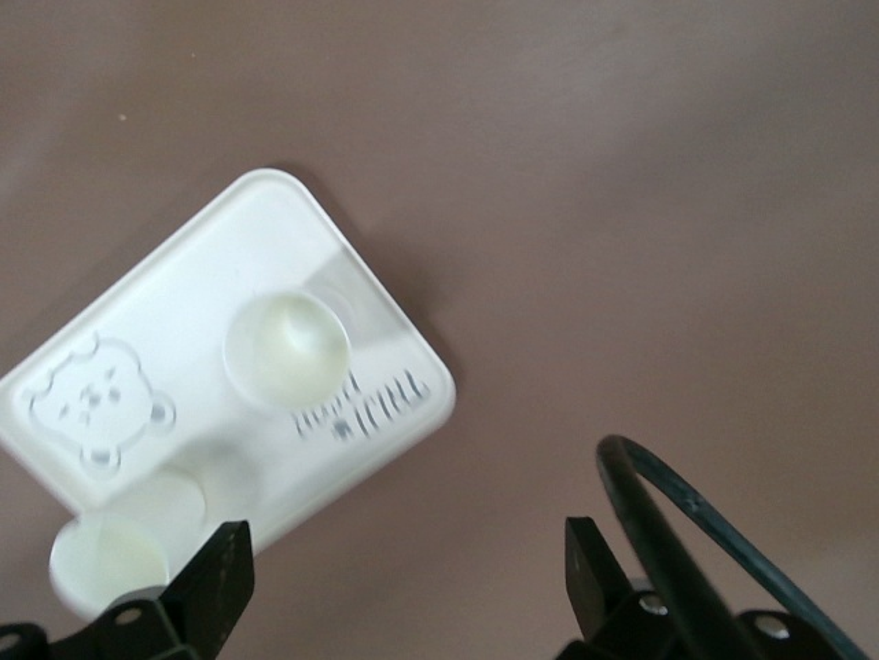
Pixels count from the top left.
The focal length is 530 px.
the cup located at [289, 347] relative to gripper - 4.0 in to the left, 0.8 in up and 9.3 in forward
